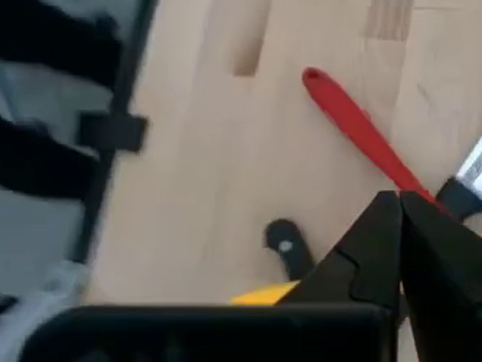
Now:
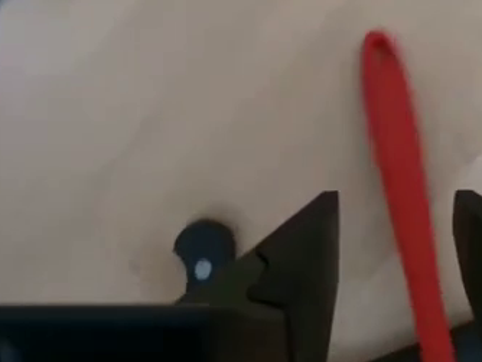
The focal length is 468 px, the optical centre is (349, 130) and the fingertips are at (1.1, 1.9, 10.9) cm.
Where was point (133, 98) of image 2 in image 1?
[204, 184]
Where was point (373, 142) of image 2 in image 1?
[336, 125]
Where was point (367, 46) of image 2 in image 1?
[305, 80]
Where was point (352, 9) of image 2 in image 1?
[290, 67]
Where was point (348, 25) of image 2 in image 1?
[292, 77]
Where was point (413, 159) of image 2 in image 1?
[365, 123]
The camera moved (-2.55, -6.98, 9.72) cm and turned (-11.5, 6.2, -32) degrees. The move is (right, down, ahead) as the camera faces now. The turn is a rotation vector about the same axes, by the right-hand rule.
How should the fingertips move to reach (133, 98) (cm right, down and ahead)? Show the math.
In image 1: (204, 184)
Lens distortion: small
Corrected for the turn = (204, 184) rotated by (11.5, -6.2, 32) degrees = (166, -10)
Parallax in y = -10 - 98 = -108 px
Pixels from centre = -10 - 130 = -140 px
Depth = (focal length · move down - pixels from centre · move ahead) / parallax = (468 · (-6.98) - (-140) · 9.72) / (-108) = (-3266.64 - (-1360.8)) / (-108) = -1905.84 / (-108) = 17.6 cm
Right of the camera = (x - centre x) · depth / focal length = (133 - 349) · 17.6 / 468 = -8.1 cm
Down from the camera = (y - centre y) · depth / focal length = (98 - 130) · 17.6 / 468 = -1.2 cm
Offset = (right, down, depth) - fingertips = (-8.1, -1.2, 17.6) - (1.1, 1.9, 10.9) = (-9.2, -3.1, 6.7) cm
Between the fingers? no
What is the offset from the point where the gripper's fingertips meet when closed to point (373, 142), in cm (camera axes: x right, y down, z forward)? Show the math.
In image 1: (336, 125)
Lens distortion: small
Corrected for the turn = (336, 125) rotated by (11.5, -6.2, 32) degrees = (318, 13)
Parallax in y = 13 - 142 = -129 px
Pixels from centre = 13 - 130 = -117 px
Depth = (focal length · move down - pixels from centre · move ahead) / parallax = (468 · (-6.98) - (-117) · 9.72) / (-129) = (-3266.64 - (-1137.24)) / (-129) = -2129.4 / (-129) = 16.5 cm
Right of the camera = (x - centre x) · depth / focal length = (373 - 349) · 16.5 / 468 = 0.8 cm
Down from the camera = (y - centre y) · depth / focal length = (142 - 130) · 16.5 / 468 = 0.4 cm
Offset = (right, down, depth) - fingertips = (0.8, 0.4, 16.5) - (1.1, 1.9, 10.9) = (-0.3, -1.5, 5.6) cm
Between the fingers? no
